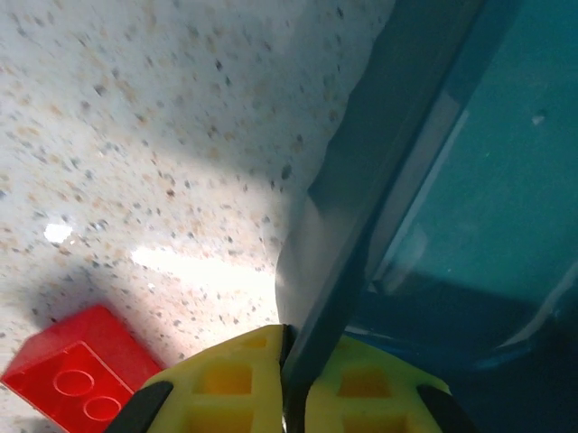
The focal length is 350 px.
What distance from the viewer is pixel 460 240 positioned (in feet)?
0.462

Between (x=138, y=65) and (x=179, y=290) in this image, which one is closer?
(x=138, y=65)

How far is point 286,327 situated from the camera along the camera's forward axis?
0.087m

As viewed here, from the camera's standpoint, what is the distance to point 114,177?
4.61 inches

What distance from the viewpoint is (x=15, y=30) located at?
9.7 cm

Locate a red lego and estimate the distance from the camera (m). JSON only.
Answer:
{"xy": [77, 379], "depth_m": 0.121}

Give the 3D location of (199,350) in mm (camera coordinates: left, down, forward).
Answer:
(39, 59, 153)

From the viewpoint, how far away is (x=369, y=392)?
0.225ft

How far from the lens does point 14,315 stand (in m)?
0.132

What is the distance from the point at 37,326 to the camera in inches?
5.31

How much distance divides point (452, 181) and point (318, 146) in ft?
0.170

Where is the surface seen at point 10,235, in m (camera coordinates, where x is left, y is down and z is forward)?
(0.096, 0.007, 0.119)

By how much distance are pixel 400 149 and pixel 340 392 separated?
0.045 metres

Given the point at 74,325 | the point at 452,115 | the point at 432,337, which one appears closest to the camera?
the point at 452,115

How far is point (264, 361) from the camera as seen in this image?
2.76 inches

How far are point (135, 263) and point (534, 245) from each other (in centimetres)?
16.4

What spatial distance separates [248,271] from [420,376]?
3.43 inches

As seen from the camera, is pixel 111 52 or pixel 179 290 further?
pixel 179 290
